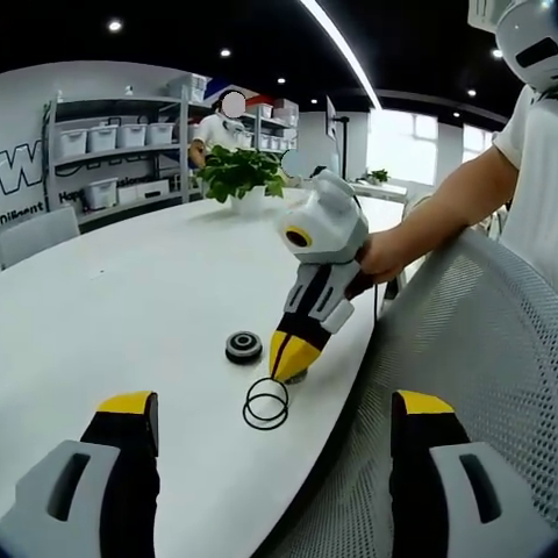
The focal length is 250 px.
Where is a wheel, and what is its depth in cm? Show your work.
Pixel: (245, 344)
Opposite edges: (226, 347), (262, 347)
Apparent size = 262 - 226 = 36 px
Real size ≈ 4.2 cm
Depth = focal length · real size / apparent size = 250 · 4.2 / 36 = 29.2 cm
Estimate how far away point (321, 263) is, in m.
0.251
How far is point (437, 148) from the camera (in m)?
3.998
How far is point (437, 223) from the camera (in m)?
0.260
